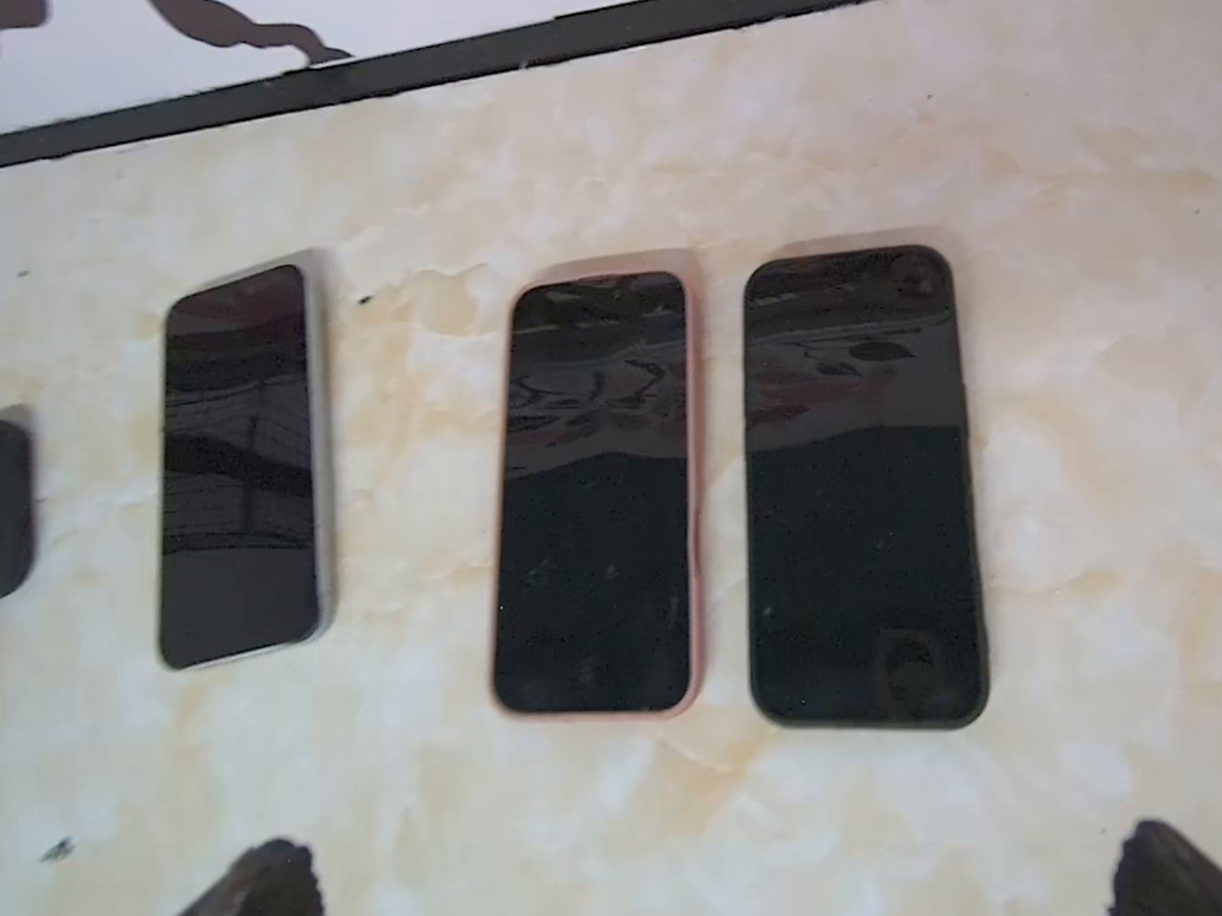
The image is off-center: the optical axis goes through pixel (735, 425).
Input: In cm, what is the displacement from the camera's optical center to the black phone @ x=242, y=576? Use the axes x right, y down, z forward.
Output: (-17.7, 6.1, 31.3)
